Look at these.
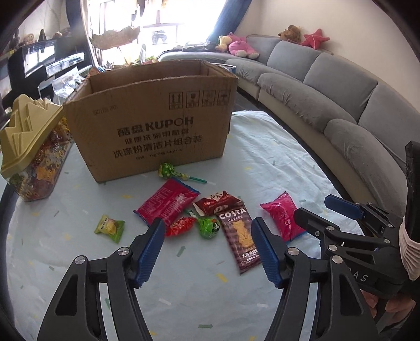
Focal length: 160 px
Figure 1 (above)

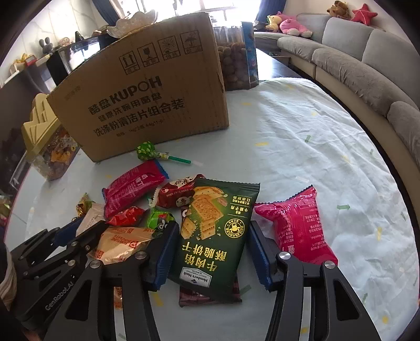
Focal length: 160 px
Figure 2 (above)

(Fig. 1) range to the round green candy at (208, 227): 17.9 cm.
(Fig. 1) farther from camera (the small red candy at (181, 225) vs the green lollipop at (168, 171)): The green lollipop.
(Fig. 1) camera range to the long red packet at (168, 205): 19.8 cm.
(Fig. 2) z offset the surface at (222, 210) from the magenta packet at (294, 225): 2.1 cm.
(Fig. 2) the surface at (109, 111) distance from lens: 15.4 cm.
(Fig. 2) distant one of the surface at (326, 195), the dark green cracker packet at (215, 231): The surface at (326, 195).
